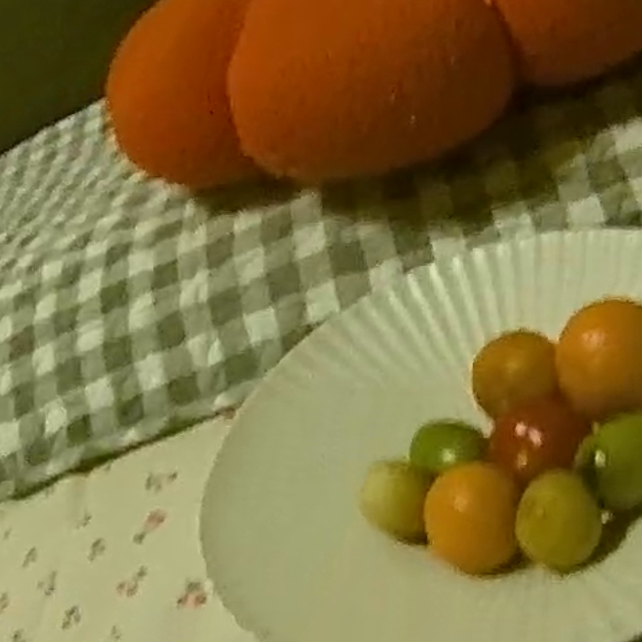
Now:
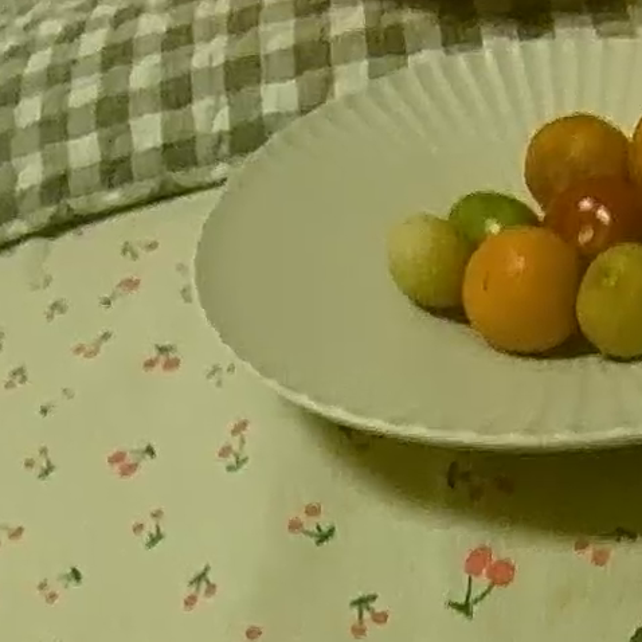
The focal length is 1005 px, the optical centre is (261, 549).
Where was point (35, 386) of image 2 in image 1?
[88, 625]
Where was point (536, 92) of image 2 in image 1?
[480, 305]
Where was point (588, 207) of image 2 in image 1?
[523, 431]
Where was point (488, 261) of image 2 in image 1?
[439, 499]
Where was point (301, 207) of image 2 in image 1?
[285, 455]
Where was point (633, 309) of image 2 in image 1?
[563, 530]
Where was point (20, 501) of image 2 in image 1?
out of view
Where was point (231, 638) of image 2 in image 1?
out of view
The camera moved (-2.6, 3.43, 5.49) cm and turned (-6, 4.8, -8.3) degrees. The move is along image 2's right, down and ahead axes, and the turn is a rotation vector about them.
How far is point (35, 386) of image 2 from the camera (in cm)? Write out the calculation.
Same point in image 1: (88, 625)
Lens distortion: too large to triangulate
Estimated depth ≈ 35.4 cm
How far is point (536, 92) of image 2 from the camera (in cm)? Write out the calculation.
Same point in image 1: (480, 305)
Lens distortion: too large to triangulate
Estimated depth ≈ 31.1 cm
